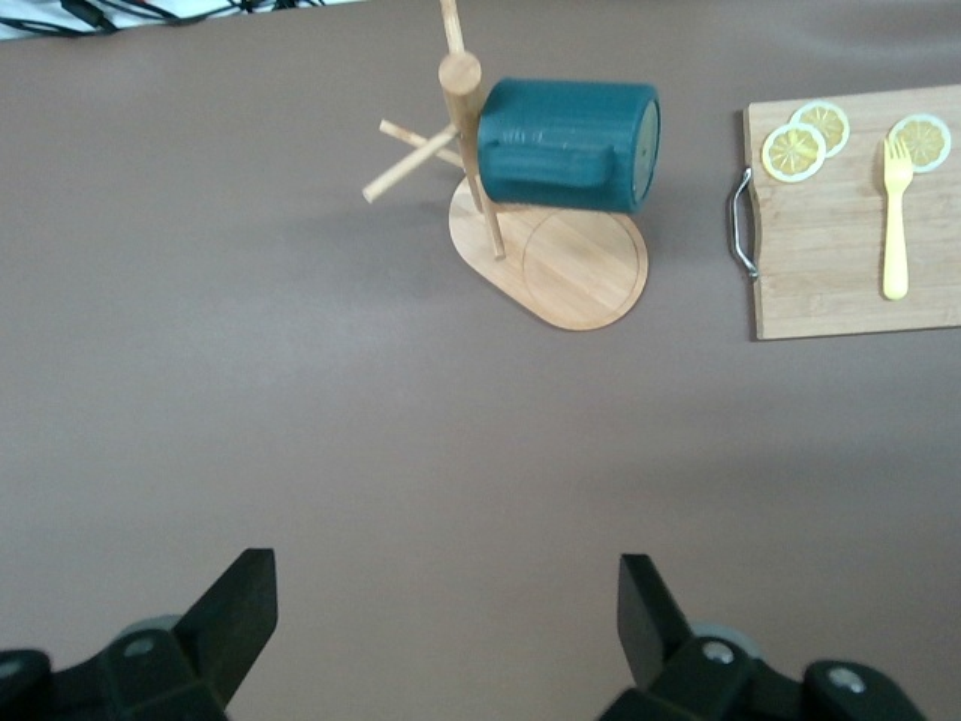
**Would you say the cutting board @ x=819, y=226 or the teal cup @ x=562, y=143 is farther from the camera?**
Probably the cutting board.

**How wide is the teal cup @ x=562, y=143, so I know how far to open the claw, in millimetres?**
Maybe 73 mm.

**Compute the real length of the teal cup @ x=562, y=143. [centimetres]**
Maybe 11.4 cm.

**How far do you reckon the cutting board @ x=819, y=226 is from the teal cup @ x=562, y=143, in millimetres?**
Looks like 382 mm.

